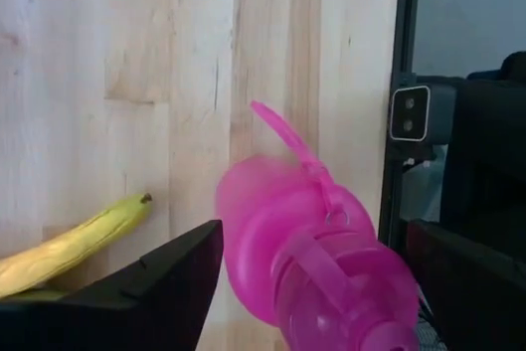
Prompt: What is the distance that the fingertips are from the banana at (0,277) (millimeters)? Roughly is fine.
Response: 213

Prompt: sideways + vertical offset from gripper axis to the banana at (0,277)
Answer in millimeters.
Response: left 189, then down 72

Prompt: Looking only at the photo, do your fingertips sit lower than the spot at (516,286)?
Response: no

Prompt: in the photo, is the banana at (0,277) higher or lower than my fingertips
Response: lower

